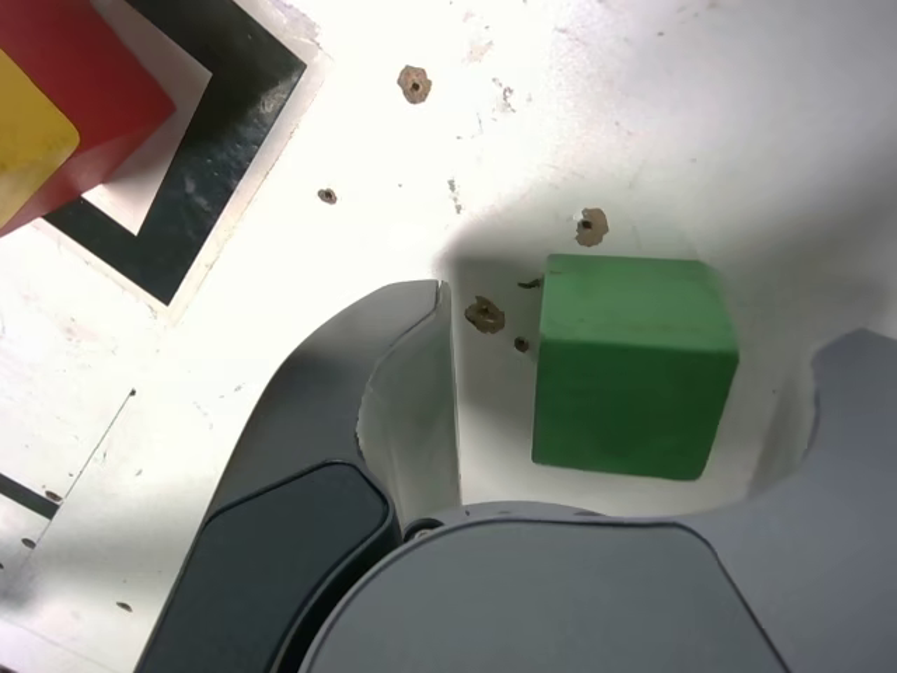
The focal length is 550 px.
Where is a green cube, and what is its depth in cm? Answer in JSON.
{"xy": [637, 347], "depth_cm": 11.2}
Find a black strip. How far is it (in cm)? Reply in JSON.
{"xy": [23, 497], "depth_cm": 27.9}
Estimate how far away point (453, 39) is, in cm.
12.1
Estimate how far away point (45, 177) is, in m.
0.113
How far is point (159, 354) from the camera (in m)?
0.198
